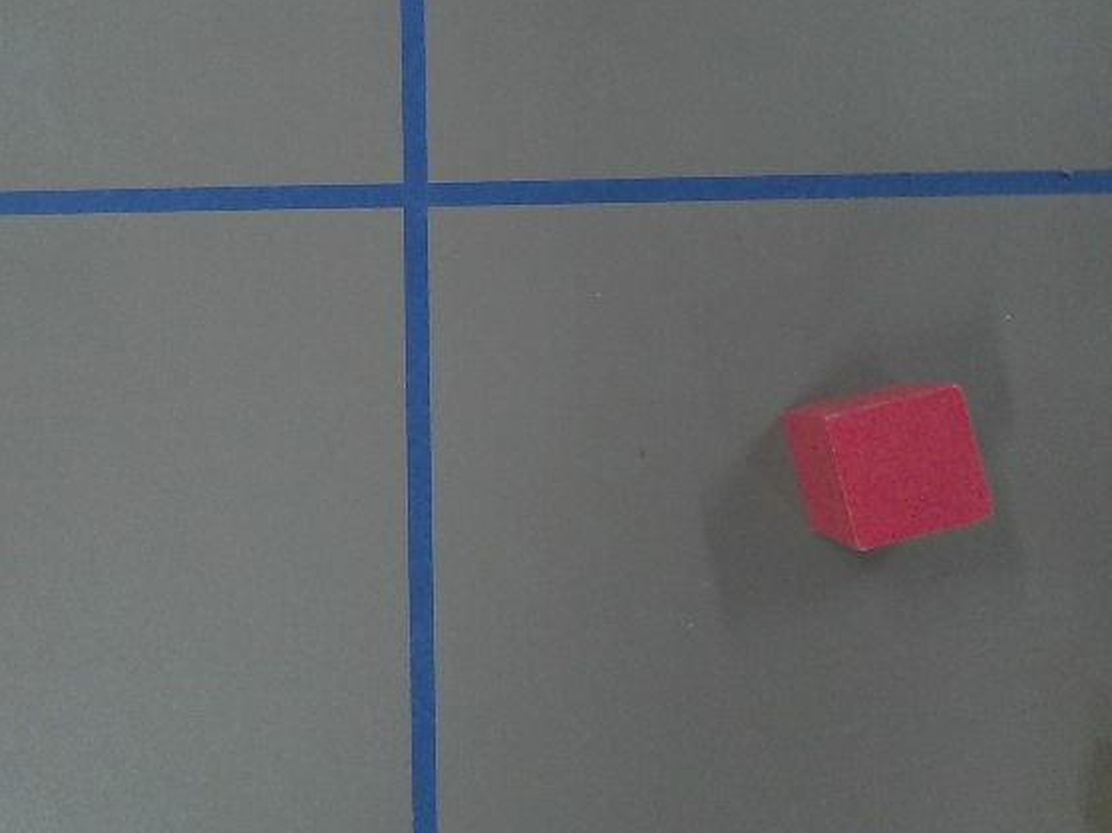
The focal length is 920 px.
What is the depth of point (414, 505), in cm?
38.1
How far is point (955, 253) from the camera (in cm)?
37.9
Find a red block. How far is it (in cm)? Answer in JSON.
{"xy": [888, 464], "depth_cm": 32.8}
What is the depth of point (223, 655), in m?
0.38
